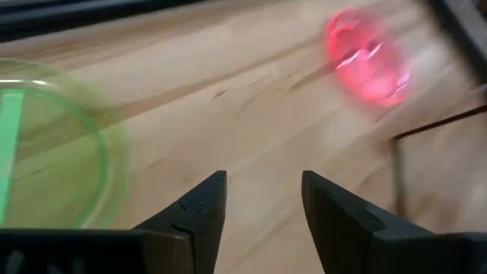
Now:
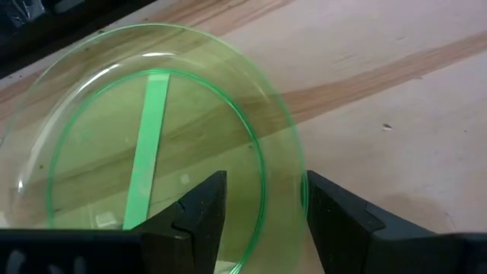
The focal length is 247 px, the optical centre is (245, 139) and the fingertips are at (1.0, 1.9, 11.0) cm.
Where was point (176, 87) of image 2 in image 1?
[29, 102]
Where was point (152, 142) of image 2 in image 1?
[11, 137]
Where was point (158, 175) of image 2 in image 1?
[21, 158]
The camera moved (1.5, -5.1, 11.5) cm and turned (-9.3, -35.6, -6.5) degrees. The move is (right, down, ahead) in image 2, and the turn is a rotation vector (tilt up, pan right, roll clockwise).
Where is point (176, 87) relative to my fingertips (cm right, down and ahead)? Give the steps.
Match in image 1: (29, 102)
Lens distortion: small
Without the rotation = (29, 102) rotated by (9.3, 35.6, 6.5) degrees = (224, 61)
Disparity in x = 224 - 176 = 48 px
Pixels from centre = 224 - 245 = -21 px
Depth = (focal length * move right - pixels from centre * move ahead) / disparity = (247 * 1.5 - (-21) * 11.5) / 48 = (370.5 - (-241.5)) / 48 = 612 / 48 = 12.8 cm
Right of the camera = (x - centre x) * depth / focal length = (176 - 245) * 12.8 / 247 = -3.6 cm
Down from the camera = (y - centre y) * depth / focal length = (87 - 139) * 12.8 / 247 = -2.7 cm
Offset = (right, down, depth) - fingertips = (-3.6, -2.7, 12.8) - (1.0, 1.9, 11.0) = (-4.6, -4.6, 1.8) cm
Is that point where the fingertips would close? no
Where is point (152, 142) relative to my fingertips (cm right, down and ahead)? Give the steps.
Match in image 1: (11, 137)
Lens distortion: small
Without the rotation = (11, 137) rotated by (9.3, 35.6, 6.5) degrees = (212, 89)
Disparity in x = 212 - 152 = 60 px
Pixels from centre = 212 - 245 = -33 px
Depth = (focal length * move right - pixels from centre * move ahead) / disparity = (247 * 1.5 - (-33) * 11.5) / 60 = (370.5 - (-379.5)) / 60 = 750 / 60 = 12.5 cm
Right of the camera = (x - centre x) * depth / focal length = (152 - 245) * 12.5 / 247 = -4.7 cm
Down from the camera = (y - centre y) * depth / focal length = (142 - 139) * 12.5 / 247 = 0.2 cm
Offset = (right, down, depth) - fingertips = (-4.7, 0.2, 12.5) - (1.0, 1.9, 11.0) = (-5.7, -1.7, 1.5) cm
Is that point where the fingertips would close? no
